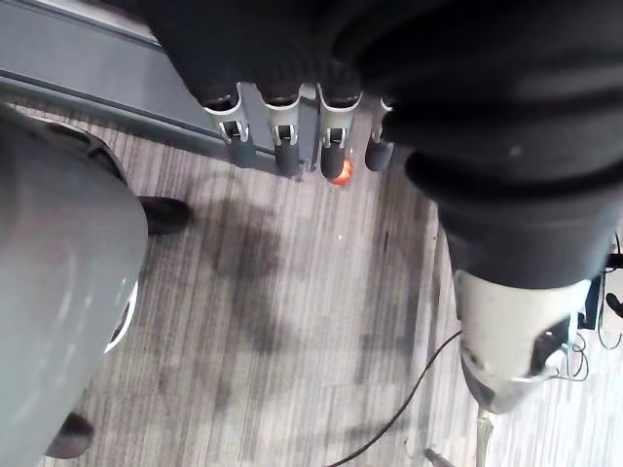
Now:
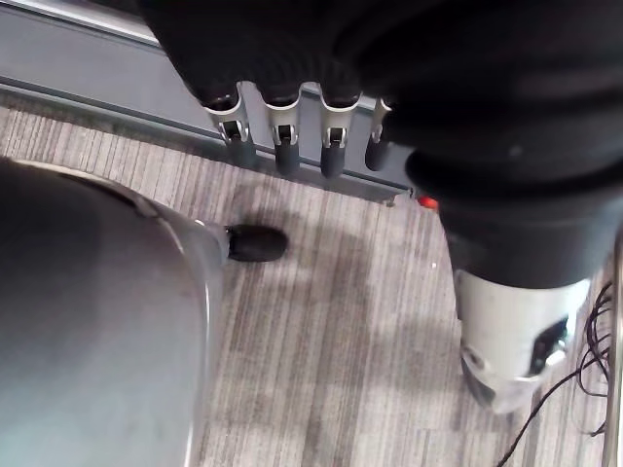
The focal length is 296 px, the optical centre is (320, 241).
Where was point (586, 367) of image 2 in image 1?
hidden
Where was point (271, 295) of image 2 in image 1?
[174, 269]
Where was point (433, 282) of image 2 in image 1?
[340, 253]
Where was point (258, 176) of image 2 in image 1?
[156, 146]
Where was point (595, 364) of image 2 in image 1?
hidden
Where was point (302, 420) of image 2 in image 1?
[211, 387]
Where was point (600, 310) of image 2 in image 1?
hidden
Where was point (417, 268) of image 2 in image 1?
[324, 239]
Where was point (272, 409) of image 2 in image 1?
[178, 379]
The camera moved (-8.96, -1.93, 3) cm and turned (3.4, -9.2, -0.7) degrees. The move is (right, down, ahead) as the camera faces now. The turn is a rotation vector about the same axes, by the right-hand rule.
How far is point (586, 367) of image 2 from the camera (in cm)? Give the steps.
Same point in image 1: hidden, so can't triangulate
Depth by eye ≈ 74.2 cm
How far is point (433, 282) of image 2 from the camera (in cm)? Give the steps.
Same point in image 1: (340, 253)
Lens distortion: small
With the camera's turn undone = (340, 253) rotated by (-3.4, 9.2, 0.7) degrees = (389, 272)
Parallax in x = 389 − 433 = -44 px
Pixels from centre = 389 − 320 = 69 px
Depth = (focal length × move right − pixels from centre × move ahead) / parallax = (296 × (-8.96) − 69 × 3) / (-44) = (-2652.16 − 207) / (-44) = -2859.16 / (-44) = 65.0 cm
